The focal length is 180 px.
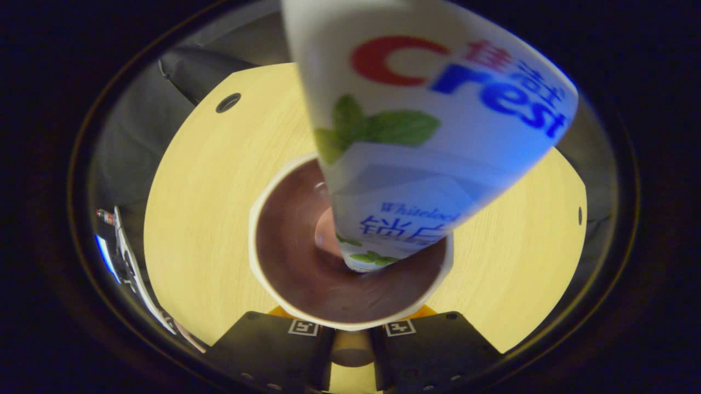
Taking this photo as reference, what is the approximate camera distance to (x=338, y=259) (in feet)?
0.48

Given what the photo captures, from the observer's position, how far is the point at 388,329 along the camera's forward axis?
0.06 metres

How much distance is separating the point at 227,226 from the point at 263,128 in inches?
5.32

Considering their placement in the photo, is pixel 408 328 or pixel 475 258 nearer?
pixel 408 328

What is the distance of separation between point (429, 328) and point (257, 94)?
0.34 meters

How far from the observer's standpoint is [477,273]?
0.15 m

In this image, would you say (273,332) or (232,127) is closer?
(273,332)

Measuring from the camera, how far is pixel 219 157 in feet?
0.57

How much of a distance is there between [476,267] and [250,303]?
25.1cm

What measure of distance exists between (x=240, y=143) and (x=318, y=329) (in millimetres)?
226

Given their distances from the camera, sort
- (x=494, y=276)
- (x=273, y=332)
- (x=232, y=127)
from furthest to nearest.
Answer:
(x=232, y=127) > (x=494, y=276) > (x=273, y=332)

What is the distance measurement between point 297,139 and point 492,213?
0.24 meters

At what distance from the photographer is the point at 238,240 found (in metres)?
0.16

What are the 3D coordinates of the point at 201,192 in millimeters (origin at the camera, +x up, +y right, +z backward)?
(30, -184, -168)

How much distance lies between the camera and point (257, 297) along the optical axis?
154 mm

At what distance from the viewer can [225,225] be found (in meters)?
0.16

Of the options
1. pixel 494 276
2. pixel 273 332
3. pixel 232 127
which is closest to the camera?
pixel 273 332

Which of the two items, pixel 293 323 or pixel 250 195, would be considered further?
pixel 250 195

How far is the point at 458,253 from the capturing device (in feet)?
0.51

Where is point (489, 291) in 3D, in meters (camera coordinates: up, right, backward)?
(-0.106, 0.171, -0.147)

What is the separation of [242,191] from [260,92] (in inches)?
7.12

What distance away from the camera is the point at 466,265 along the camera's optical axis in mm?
153

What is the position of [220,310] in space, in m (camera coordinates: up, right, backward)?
(-0.138, -0.162, -0.150)
